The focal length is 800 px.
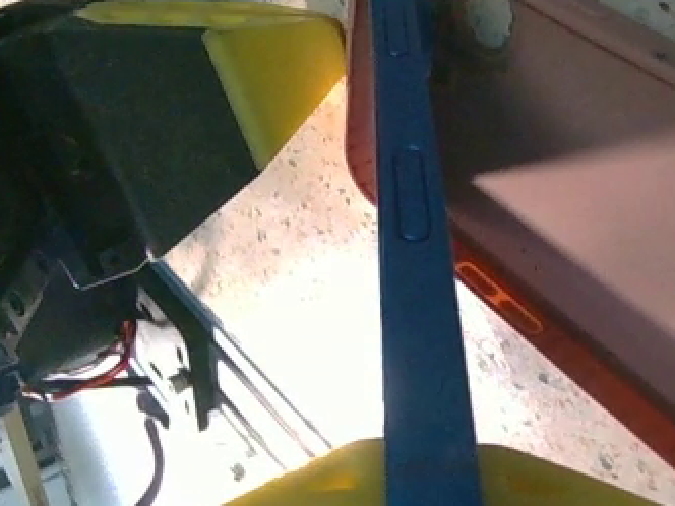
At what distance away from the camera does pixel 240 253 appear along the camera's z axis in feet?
1.027

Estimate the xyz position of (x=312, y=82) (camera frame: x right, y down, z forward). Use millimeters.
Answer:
(-6, -42, 196)

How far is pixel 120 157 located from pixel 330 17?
62 mm

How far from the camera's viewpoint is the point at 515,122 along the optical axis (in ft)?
0.507

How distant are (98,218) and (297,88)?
0.057 meters

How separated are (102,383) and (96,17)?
269 mm

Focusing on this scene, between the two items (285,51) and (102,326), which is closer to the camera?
(285,51)

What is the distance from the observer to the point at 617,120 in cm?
13.4

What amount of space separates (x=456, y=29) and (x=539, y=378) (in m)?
0.085

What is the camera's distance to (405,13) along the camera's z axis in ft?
0.437

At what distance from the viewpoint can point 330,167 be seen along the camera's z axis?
0.234 m

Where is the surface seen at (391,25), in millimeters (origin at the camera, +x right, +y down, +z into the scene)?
(9, -38, 131)

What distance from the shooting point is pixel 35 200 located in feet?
0.629

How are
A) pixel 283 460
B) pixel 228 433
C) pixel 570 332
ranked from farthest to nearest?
pixel 228 433
pixel 283 460
pixel 570 332

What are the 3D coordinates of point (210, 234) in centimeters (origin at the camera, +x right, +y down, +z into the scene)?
(-5.1, -0.8, 33.3)

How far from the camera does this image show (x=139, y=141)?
0.185 m

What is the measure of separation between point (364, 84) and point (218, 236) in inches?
5.89

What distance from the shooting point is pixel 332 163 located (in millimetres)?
233

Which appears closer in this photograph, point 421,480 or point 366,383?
point 421,480

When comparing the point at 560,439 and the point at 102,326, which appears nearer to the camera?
the point at 560,439

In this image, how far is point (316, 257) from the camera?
0.862 ft

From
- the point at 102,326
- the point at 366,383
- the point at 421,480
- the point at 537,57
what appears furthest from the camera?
the point at 102,326

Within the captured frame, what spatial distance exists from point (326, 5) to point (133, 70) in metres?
0.056
